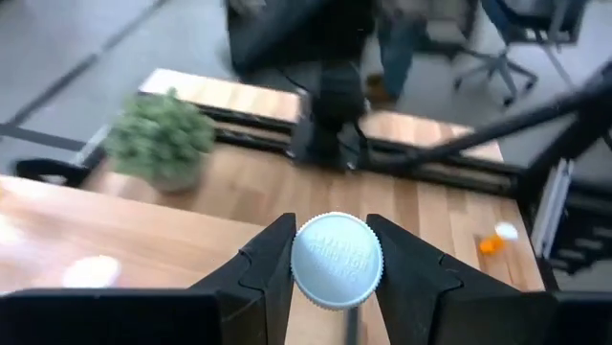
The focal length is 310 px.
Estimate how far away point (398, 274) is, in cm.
7.7
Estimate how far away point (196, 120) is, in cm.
44.1
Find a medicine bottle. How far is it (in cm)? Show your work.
Location: (336, 261)
Endpoints: (337, 212), (337, 310)
Span in the image = 310 − 212 = 98 px
Physical span ≈ 2.8 cm
Depth = focal length × physical span ÷ span in the image = 310 × 2.8 ÷ 98 = 8.9 cm
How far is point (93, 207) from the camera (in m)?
0.300
